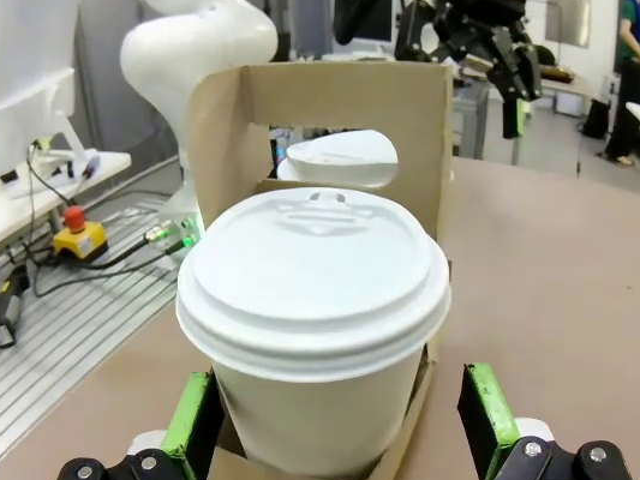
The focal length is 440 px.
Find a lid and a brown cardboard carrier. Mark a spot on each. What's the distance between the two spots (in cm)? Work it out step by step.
Lid: at (310, 286), depth: about 11.0 cm
Brown cardboard carrier: at (401, 100), depth: about 15.1 cm
Offset in the image plane: about 7.4 cm
Depth offset = 15.1 - 11.0 = 4.1 cm
Distance = sqrt(offset in the image plane^2 + depth offset^2) = sqrt(7.4^2 + 4.1^2) = 8.5 cm
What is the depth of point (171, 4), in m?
0.549
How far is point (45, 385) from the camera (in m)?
0.492
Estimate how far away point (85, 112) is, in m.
2.999
